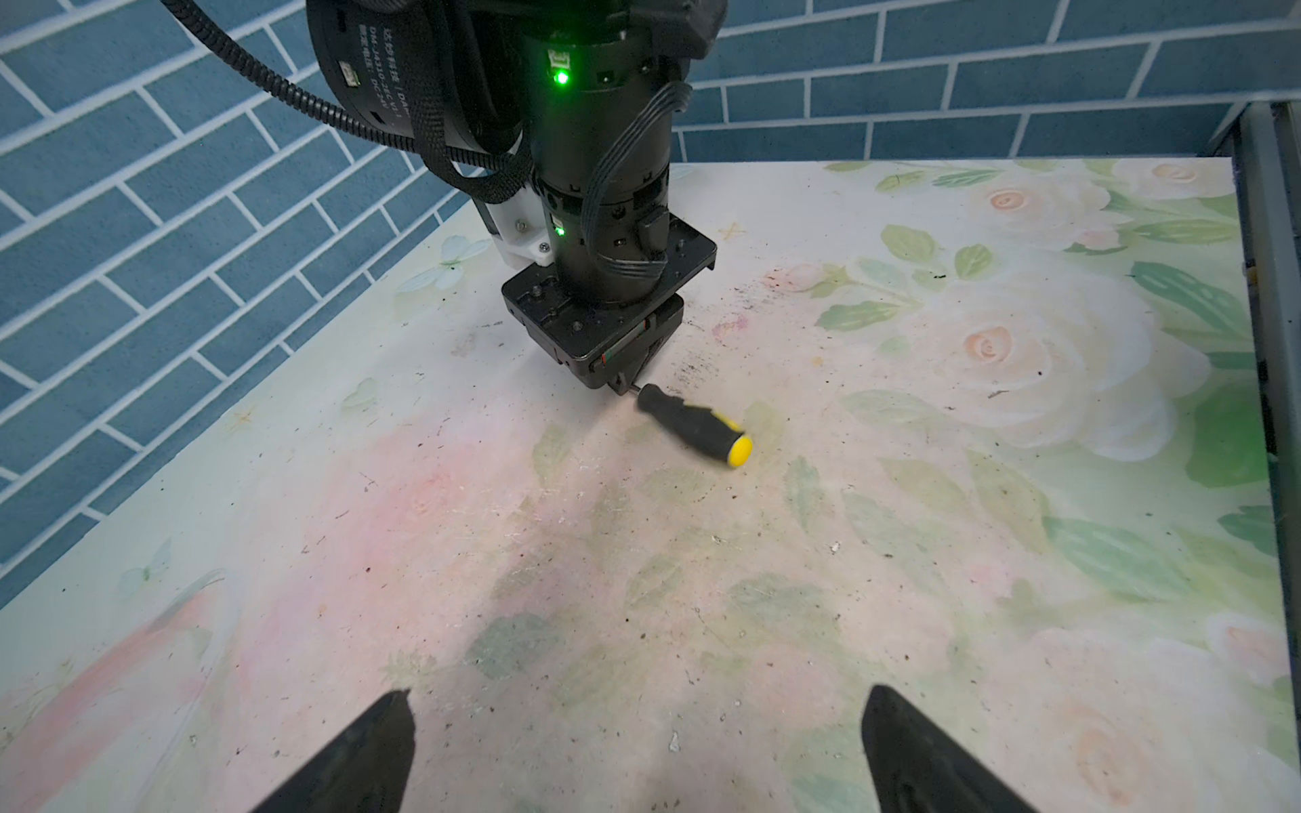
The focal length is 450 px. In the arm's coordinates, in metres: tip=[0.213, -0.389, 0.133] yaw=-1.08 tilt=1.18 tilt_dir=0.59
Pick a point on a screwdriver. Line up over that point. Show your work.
Screwdriver: at (698, 425)
Where the gripper would land: (703, 769)
Error right in the image ≈ 0.015 m
Error up in the image ≈ 0.153 m
Image right, in the arm's axes = (cos(yaw), sin(yaw)) = (cos(-1.08), sin(-1.08)) = (0.471, -0.882)
Image up, in the arm's axes = (-sin(yaw), cos(yaw)) = (0.882, 0.471)
Move = error right × image right + error up × image up = 0.015 × (0.471, -0.882) + 0.153 × (0.882, 0.471) = (0.142, 0.059) m
Target = tip + move = (0.213, -0.389) + (0.142, 0.059) = (0.355, -0.330) m
Distance to move = √(0.142² + 0.059²) = 0.154 m
Lined up already (within 0.02 m)? 0.154 ≥ 0.02, so no
